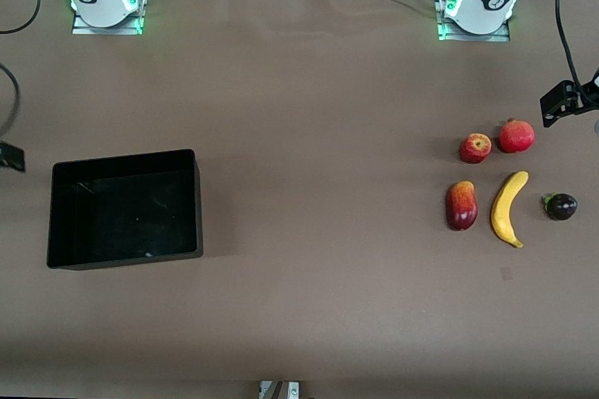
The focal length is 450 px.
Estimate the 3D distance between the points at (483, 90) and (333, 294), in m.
0.671
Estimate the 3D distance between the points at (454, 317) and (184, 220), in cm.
65.9
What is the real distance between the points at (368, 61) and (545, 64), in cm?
47.8
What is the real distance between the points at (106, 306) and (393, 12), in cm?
107.1
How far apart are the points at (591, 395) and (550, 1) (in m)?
1.032
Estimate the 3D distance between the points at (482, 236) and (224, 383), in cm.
67.7
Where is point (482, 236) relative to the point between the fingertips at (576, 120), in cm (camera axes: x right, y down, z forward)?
1.1, 22.2, 36.6
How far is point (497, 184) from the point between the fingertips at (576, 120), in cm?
42.9
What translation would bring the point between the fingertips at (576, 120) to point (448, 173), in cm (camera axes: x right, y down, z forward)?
-5.0, 6.9, 42.0
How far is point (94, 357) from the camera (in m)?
0.982
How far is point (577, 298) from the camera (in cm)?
102.8
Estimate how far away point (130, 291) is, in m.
1.031
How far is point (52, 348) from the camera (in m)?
0.995
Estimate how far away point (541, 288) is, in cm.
103.4
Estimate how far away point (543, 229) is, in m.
1.079
